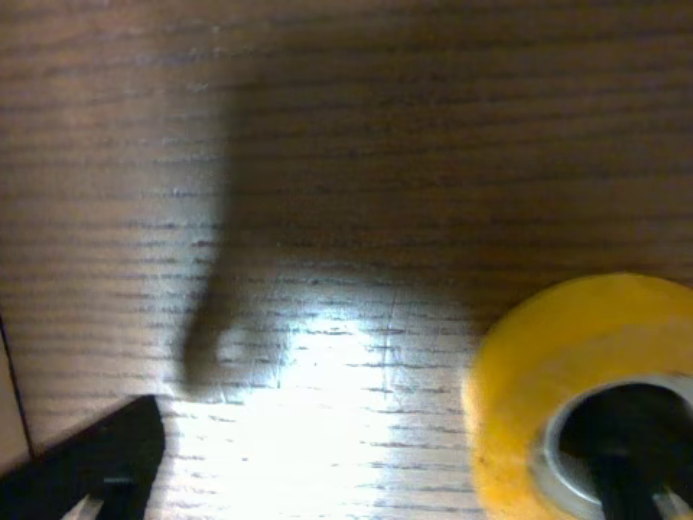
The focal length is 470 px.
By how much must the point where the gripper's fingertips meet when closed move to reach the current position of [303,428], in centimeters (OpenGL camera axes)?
(-1.3, -0.4, -1.2)

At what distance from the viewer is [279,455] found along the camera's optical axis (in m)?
0.111

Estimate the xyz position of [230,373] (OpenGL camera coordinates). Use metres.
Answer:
(-0.026, -0.025, -0.105)

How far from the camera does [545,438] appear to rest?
0.261 feet

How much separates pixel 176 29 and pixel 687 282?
10.4 cm

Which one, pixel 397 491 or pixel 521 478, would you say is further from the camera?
pixel 397 491

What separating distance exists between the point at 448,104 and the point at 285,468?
0.089m

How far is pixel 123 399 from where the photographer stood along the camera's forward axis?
0.367 ft

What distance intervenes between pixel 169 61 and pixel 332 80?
30 mm

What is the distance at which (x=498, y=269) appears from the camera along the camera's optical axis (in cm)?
8.8

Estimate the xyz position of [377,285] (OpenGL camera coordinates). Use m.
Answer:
(0.006, -0.005, -0.093)

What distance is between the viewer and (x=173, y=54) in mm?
84

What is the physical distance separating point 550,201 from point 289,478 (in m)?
0.086

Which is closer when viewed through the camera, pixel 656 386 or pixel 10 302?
pixel 656 386

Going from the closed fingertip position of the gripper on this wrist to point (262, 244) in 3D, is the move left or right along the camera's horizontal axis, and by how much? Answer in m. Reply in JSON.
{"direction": "left", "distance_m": 0.020}

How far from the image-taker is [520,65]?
0.077 m

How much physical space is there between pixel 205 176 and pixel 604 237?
76mm

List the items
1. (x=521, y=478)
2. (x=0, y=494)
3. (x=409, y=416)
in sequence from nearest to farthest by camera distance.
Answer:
1. (x=0, y=494)
2. (x=521, y=478)
3. (x=409, y=416)

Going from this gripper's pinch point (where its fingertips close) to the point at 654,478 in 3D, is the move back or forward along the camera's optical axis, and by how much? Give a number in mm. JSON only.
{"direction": "back", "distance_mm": 21}

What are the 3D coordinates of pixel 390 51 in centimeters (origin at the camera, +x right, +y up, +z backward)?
(0.8, 3.5, -7.9)

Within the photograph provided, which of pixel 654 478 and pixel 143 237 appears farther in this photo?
pixel 143 237

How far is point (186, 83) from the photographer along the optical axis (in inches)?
3.38

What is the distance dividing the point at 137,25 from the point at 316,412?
0.277ft

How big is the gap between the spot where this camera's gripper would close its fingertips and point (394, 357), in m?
0.016

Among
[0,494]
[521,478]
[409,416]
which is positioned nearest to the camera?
[0,494]

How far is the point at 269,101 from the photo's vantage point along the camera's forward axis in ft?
0.278

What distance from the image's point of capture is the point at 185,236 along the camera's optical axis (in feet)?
0.315
